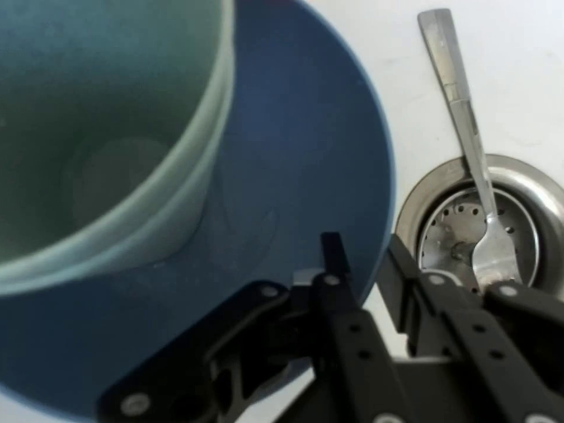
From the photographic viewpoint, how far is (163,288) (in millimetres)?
219

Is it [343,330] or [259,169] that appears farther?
[259,169]

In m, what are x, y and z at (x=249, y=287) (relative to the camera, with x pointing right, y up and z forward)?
(-0.009, -0.022, 0.122)

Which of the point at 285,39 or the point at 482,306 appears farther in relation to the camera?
the point at 285,39

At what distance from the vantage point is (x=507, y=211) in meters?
0.24

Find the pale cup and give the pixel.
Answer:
[185, 228]

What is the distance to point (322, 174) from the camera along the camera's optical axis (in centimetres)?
20.3

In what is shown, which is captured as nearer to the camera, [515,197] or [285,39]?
[285,39]

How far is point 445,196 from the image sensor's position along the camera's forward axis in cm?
24.3

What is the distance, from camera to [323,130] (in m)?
0.20

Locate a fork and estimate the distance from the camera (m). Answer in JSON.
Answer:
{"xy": [456, 100], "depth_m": 0.247}

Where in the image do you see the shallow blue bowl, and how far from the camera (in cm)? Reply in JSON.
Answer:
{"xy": [308, 146], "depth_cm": 20.6}

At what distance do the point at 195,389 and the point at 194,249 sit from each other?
0.476ft

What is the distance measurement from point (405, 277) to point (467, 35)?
0.18 metres

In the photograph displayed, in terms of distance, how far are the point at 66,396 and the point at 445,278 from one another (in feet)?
0.41

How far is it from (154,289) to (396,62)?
0.598ft

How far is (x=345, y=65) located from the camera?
0.18 metres

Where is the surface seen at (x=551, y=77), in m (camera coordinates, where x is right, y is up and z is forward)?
(0.157, 0.078, 0.252)

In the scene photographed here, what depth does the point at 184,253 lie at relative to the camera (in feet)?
0.74

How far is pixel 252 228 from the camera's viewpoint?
0.23m
